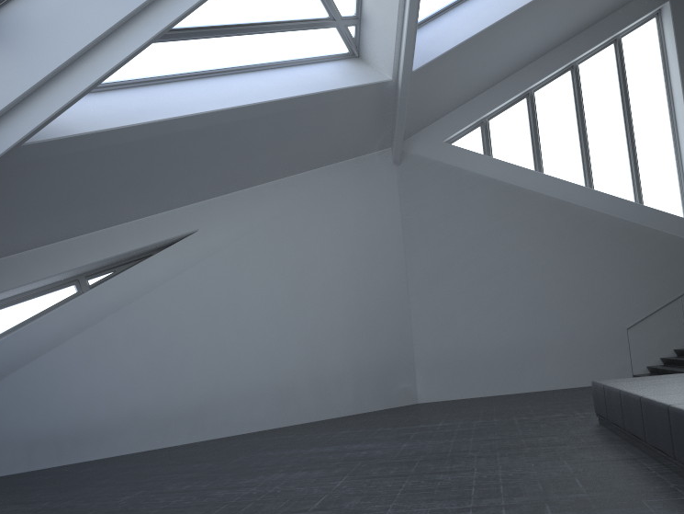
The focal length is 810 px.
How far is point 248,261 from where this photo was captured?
15292 mm

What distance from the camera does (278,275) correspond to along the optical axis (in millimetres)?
15824

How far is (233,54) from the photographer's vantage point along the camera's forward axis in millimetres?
14887

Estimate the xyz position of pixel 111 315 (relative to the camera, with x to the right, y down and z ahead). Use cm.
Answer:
(-360, 92, 1298)

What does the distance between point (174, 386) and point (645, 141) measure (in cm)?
1371

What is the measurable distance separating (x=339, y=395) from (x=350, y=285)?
2.34m

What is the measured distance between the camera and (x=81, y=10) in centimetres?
1078

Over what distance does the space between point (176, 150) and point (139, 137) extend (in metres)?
0.93

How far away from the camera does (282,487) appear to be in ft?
25.9

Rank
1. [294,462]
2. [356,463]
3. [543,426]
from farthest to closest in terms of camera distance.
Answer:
[543,426] > [294,462] > [356,463]

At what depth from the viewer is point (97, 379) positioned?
498 inches

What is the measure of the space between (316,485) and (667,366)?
1303cm

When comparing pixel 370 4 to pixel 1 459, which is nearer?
pixel 1 459

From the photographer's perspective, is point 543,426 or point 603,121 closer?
point 543,426

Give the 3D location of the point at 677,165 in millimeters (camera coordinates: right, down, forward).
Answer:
(8665, -2350, 20614)

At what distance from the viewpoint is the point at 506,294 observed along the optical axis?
62.7ft

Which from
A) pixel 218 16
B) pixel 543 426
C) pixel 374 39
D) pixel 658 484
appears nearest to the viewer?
pixel 658 484

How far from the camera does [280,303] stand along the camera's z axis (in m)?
15.8

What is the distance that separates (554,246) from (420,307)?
3629 mm

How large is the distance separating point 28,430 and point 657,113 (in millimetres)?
16734

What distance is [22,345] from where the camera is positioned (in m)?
11.9

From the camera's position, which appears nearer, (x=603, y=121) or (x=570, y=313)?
(x=570, y=313)

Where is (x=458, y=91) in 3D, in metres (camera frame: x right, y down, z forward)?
(2.76, -3.92, 19.13)
